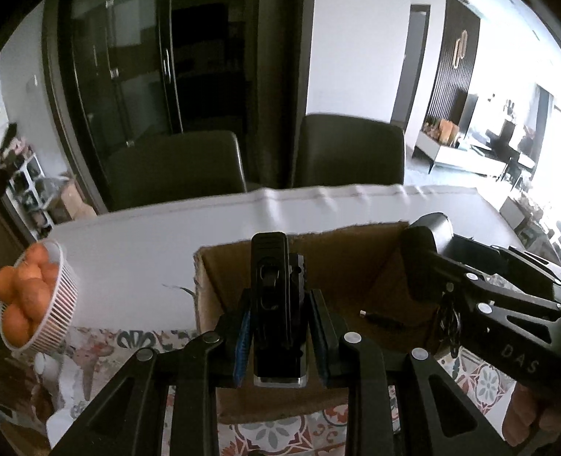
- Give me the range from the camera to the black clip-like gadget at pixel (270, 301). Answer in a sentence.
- From where the picture was taken, the black clip-like gadget at pixel (270, 301) is about 9.3 centimetres away.
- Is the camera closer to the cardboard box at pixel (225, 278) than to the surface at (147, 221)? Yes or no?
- Yes
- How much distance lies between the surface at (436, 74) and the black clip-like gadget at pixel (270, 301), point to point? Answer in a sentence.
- In the real scene, the surface at (436, 74) and the black clip-like gadget at pixel (270, 301) are separated by 287.1 centimetres, point to point.
